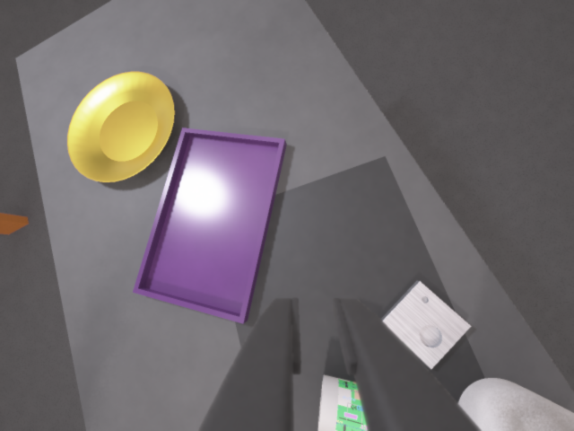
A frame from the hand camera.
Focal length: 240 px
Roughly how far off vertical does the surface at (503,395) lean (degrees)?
5
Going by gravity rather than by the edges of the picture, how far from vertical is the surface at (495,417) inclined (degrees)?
4
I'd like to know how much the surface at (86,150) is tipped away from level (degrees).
25
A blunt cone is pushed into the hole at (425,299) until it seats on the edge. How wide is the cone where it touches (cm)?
0.7
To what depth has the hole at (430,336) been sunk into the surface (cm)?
0.6
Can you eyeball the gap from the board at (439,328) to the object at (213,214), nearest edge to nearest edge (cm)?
15.2
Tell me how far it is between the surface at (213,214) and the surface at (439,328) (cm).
29.8
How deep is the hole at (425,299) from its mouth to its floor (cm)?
0.4
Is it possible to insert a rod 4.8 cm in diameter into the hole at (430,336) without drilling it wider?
Nope
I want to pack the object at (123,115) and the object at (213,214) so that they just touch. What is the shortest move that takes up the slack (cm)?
1.3
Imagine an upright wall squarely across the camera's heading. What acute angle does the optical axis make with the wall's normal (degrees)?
75
